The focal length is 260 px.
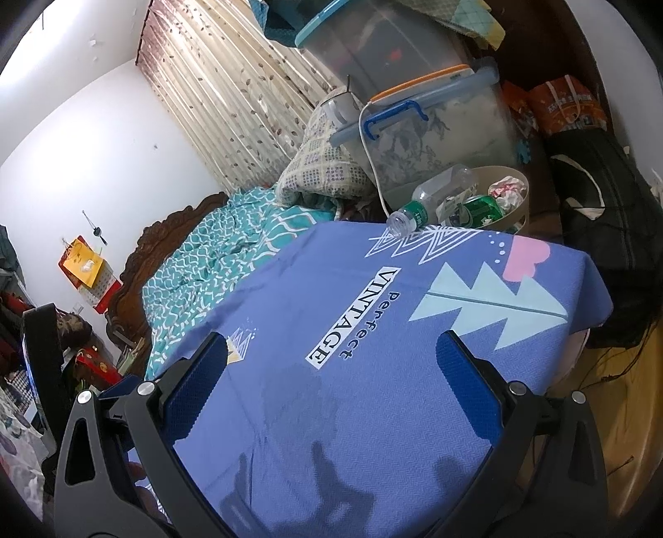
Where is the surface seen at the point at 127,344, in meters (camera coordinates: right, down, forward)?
(-1.808, 0.701, 1.651)

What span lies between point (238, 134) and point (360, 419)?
2.079 m

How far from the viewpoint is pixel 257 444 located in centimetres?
23.3

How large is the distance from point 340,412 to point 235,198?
2494mm

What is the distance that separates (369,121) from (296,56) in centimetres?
101.3

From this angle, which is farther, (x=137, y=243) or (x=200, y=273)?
(x=137, y=243)

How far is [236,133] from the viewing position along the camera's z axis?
1.733 meters

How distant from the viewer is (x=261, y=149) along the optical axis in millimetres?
1740

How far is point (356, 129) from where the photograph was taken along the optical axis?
0.543 meters

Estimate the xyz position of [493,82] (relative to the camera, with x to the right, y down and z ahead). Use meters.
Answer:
(0.298, -0.337, 0.305)

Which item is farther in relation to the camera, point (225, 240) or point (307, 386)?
point (225, 240)

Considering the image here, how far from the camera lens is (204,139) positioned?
204.3 centimetres

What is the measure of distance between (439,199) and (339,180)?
402 millimetres

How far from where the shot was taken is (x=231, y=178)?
2316mm

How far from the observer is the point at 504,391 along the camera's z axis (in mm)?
61

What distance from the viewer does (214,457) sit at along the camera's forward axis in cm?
24.1

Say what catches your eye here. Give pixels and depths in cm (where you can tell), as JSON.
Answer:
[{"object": "beige bin", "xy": [520, 203]}, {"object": "green can", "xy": [483, 209], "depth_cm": 35.7}, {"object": "clear plastic bottle", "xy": [435, 199]}]

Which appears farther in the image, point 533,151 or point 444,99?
point 533,151
